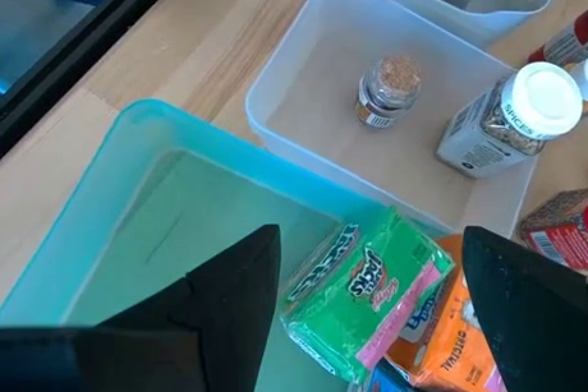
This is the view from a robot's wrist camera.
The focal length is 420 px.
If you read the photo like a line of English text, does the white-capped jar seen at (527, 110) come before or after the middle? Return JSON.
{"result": "after"}
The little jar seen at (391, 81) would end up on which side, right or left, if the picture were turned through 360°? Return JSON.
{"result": "right"}
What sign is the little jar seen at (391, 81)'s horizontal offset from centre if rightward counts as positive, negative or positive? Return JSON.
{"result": "positive"}
